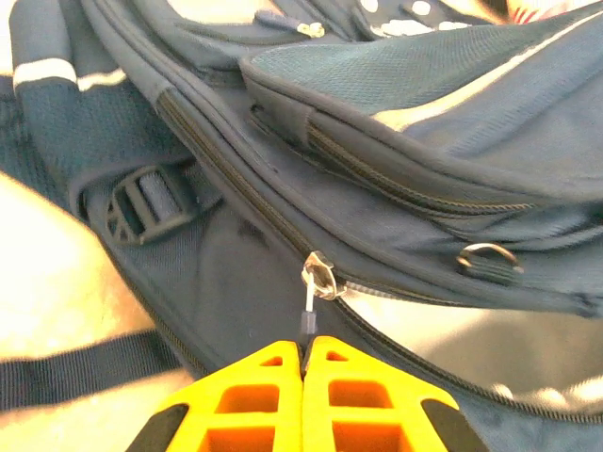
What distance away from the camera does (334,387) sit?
7.1 cm

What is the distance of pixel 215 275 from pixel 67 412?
0.296 ft

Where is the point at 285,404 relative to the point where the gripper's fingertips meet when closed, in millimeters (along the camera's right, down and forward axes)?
(-4, -4, -30)

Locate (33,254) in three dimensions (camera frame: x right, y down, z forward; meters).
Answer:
(-0.140, 0.015, 0.194)

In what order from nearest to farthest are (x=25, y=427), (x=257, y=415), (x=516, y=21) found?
(x=257, y=415)
(x=25, y=427)
(x=516, y=21)

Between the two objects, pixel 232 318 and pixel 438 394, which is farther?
pixel 232 318

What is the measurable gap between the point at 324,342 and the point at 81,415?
146 millimetres

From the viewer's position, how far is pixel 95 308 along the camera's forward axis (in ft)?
0.630

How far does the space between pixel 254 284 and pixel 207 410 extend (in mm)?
121

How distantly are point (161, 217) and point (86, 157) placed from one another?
5.5 centimetres

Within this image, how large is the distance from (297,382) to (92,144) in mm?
184

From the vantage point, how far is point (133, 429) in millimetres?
172

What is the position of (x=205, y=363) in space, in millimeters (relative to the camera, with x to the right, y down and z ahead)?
(-43, 64, 172)

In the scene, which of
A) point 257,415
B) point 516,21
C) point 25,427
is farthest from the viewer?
point 516,21

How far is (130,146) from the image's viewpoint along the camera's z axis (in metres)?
0.199

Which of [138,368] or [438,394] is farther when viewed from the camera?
[138,368]

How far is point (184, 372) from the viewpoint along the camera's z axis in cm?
19.0

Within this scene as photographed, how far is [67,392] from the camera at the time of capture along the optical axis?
0.564 feet

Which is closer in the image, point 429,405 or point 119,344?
point 429,405

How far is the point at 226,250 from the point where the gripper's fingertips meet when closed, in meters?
0.109

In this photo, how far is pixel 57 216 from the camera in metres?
0.206

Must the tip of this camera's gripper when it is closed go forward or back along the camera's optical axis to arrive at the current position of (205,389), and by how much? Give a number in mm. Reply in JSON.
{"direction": "back", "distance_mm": 25}

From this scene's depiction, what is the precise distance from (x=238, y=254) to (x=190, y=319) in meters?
0.040

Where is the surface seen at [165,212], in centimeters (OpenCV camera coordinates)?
(-6.8, -0.7, 18.8)

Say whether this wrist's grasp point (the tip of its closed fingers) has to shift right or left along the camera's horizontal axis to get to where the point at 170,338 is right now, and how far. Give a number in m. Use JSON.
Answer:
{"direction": "left", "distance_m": 0.064}

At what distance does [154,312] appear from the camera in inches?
7.16

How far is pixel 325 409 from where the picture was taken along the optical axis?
0.061 m
